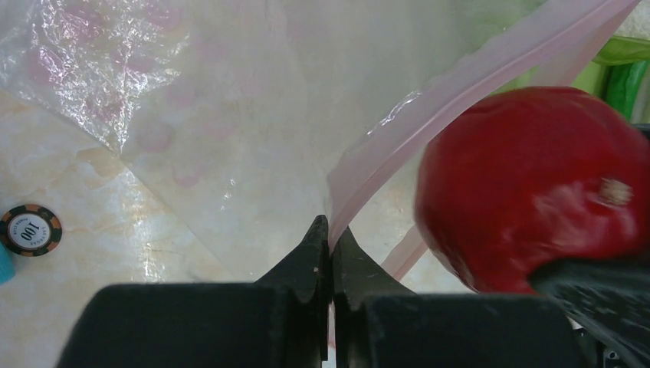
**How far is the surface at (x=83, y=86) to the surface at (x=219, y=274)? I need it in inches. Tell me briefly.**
Estimated: 6.9 in.

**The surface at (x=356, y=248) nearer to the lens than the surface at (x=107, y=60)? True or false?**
True.

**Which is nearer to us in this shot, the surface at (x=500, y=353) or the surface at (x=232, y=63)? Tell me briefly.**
The surface at (x=500, y=353) is closer.

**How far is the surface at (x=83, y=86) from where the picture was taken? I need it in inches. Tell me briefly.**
9.4 in from the camera.

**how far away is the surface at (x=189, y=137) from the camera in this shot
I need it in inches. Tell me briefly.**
It's 10.1 in away.

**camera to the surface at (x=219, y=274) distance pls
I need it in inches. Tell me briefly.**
Approximately 10.9 in.

